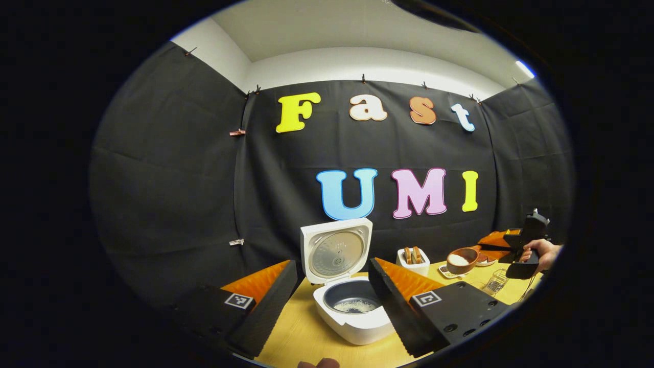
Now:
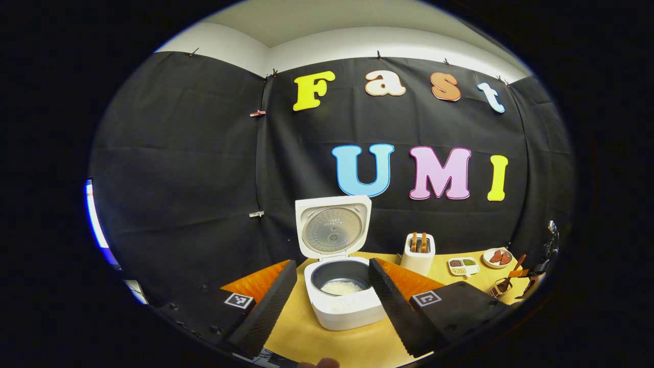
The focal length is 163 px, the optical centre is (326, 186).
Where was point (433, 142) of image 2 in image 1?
[412, 164]
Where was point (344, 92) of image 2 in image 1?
[328, 116]
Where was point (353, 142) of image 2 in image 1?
[337, 167]
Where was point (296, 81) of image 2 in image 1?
[280, 100]
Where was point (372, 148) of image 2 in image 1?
[356, 173]
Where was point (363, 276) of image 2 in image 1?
[370, 293]
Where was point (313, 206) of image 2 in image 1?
[321, 232]
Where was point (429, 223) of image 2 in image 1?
[412, 238]
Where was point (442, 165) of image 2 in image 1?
[421, 185]
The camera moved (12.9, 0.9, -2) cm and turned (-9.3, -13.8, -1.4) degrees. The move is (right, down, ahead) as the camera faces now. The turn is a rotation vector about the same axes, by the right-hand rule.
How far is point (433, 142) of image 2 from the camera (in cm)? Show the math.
Match in image 1: (412, 164)
Lens distortion: too large to triangulate
Estimated depth: about 69.3 cm
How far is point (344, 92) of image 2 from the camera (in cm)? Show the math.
Match in image 1: (328, 116)
Lens distortion: too large to triangulate
Estimated depth: about 81.6 cm
